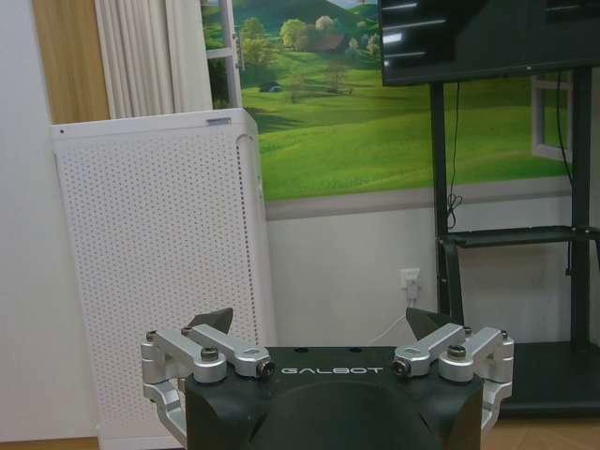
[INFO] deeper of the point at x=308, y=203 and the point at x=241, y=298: point at x=308, y=203
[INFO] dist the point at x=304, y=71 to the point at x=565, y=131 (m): 1.08
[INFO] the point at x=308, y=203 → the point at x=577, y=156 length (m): 1.03
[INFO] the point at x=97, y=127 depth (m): 1.02
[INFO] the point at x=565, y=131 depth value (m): 1.46
